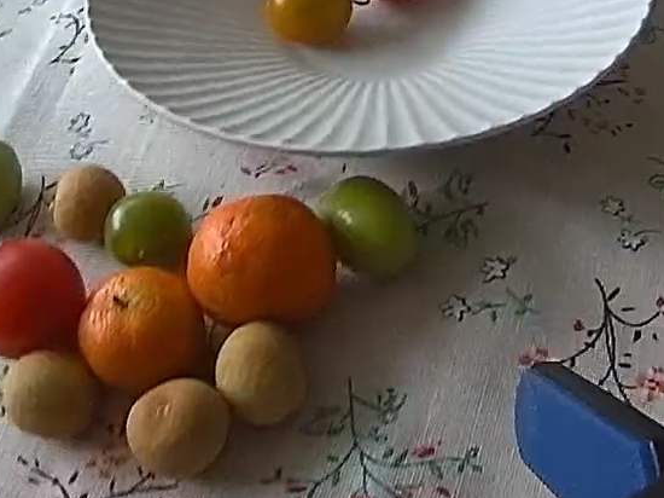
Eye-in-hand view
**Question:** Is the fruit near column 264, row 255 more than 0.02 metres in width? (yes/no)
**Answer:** Yes

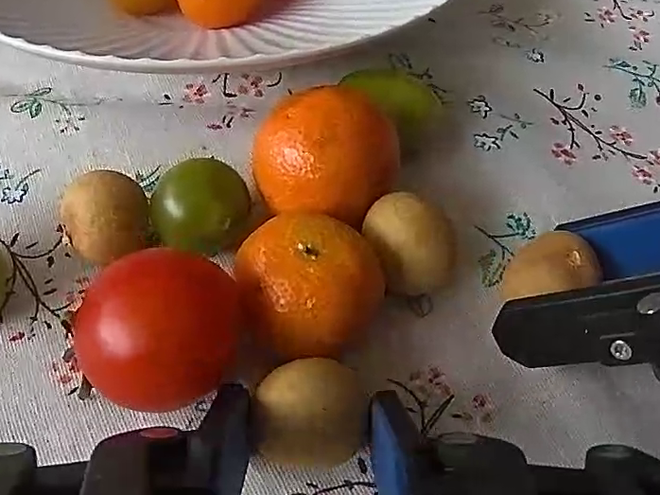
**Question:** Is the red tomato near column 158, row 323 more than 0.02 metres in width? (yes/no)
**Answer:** Yes

